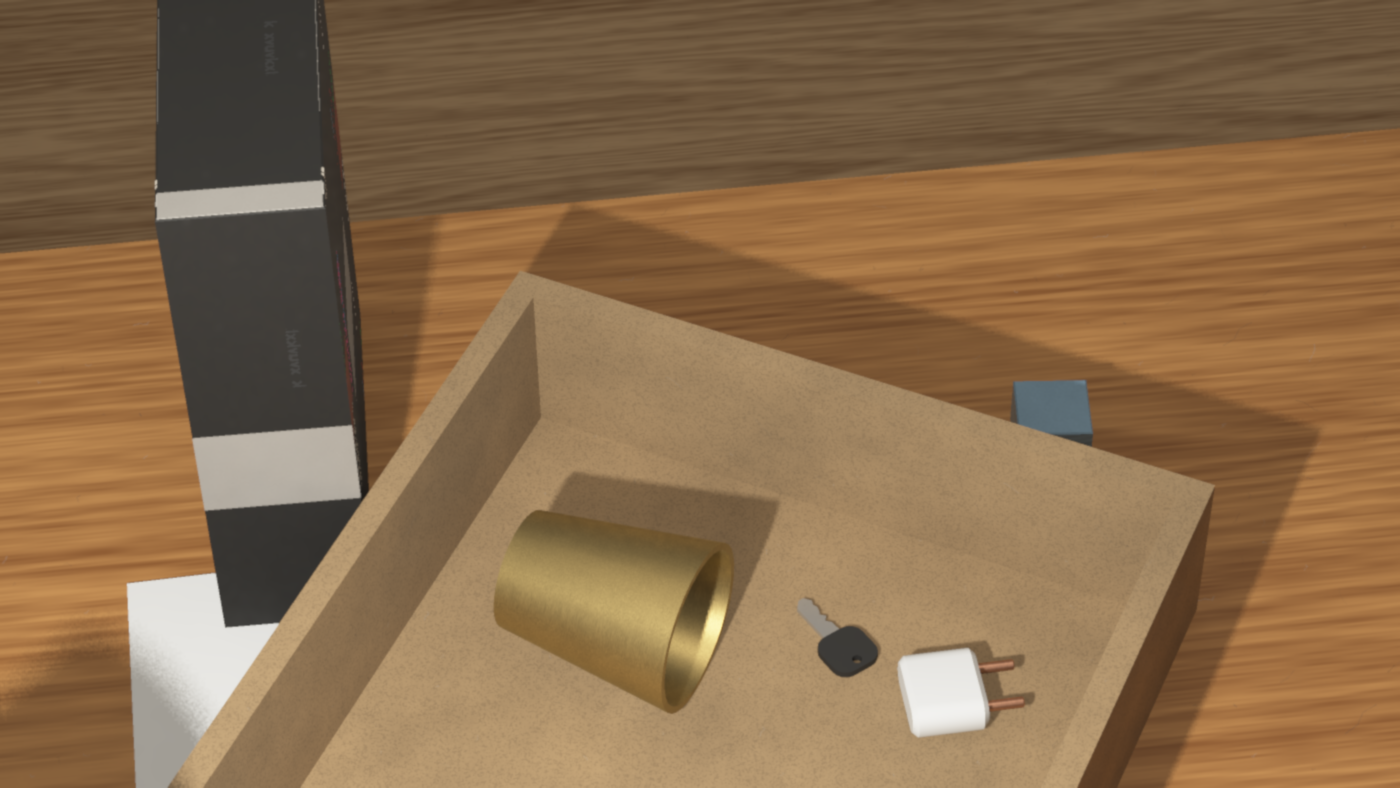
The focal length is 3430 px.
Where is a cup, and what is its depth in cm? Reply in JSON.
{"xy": [618, 601], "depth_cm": 130.8}
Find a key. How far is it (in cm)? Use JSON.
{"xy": [839, 643], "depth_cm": 136.6}
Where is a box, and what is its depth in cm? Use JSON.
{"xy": [260, 288], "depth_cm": 124.5}
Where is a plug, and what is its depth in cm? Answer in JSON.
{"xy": [949, 691], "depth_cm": 133.2}
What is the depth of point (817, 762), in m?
1.329
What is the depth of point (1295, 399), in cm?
146.4
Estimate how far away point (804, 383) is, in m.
1.371
